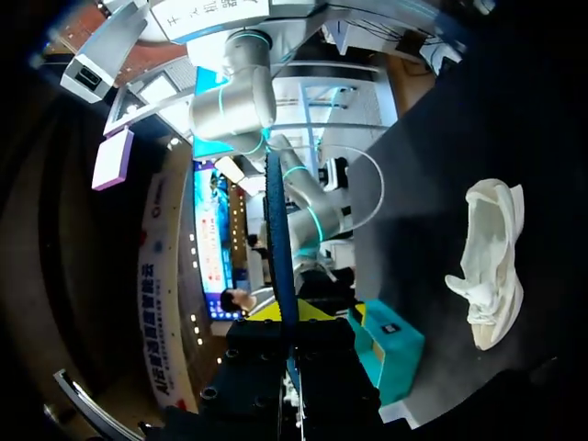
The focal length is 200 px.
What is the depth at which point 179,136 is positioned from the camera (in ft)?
11.998

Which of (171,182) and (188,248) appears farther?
(188,248)

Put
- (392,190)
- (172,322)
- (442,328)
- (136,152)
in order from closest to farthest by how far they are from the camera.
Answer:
1. (442,328)
2. (392,190)
3. (136,152)
4. (172,322)

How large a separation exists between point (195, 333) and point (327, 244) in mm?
5550

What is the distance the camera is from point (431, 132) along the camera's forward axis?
0.344 m

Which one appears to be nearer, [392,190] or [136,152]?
[392,190]

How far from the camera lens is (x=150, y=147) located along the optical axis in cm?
421.1

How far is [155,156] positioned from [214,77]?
5028mm

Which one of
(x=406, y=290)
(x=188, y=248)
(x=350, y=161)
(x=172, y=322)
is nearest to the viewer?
(x=406, y=290)

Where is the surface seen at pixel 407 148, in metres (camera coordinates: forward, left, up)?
(0.463, -0.334, 0.223)

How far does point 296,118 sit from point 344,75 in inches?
98.80

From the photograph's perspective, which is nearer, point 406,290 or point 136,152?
point 406,290

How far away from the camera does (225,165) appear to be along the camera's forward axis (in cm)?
563.4

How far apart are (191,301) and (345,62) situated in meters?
7.075

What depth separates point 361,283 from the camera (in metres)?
0.957

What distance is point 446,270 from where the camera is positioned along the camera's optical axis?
0.344 metres

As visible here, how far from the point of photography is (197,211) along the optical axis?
6.387m

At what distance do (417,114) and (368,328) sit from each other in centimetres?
65.0

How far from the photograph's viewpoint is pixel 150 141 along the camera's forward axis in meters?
3.943

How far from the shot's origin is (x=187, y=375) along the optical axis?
4.074 metres

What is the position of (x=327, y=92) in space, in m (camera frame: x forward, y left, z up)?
(2.629, -0.574, 2.184)

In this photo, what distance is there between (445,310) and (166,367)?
23.866 ft

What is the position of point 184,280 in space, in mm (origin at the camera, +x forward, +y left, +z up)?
(5341, 3459, -1779)
